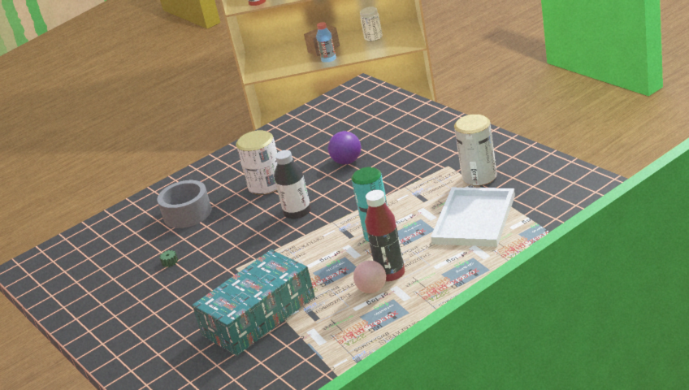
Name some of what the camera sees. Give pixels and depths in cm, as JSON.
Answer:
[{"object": "bottle", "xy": [383, 236], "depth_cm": 183.3}, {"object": "tray", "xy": [474, 217], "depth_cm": 199.1}]

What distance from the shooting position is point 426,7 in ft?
15.11

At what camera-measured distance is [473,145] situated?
2.03 m

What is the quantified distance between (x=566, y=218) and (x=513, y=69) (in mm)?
2130

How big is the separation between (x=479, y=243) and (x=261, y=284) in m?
0.39

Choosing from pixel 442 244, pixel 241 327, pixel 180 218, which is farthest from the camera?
pixel 180 218

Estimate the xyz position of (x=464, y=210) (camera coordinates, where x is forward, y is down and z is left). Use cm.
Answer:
(201.4, 2.9, -21.8)

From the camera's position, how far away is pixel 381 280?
1.84 meters

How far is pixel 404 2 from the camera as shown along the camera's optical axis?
3868 mm

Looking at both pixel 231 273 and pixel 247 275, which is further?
pixel 231 273

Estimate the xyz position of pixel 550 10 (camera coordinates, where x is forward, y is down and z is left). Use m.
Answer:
(3.843, -0.639, -0.715)

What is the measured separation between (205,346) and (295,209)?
1.216 ft

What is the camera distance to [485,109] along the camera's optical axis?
3795 millimetres

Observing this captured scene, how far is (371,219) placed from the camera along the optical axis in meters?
1.83

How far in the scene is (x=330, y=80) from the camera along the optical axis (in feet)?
13.16

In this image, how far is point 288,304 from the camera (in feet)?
6.05

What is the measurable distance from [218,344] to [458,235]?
1.520 ft

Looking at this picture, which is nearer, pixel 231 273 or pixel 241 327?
pixel 241 327
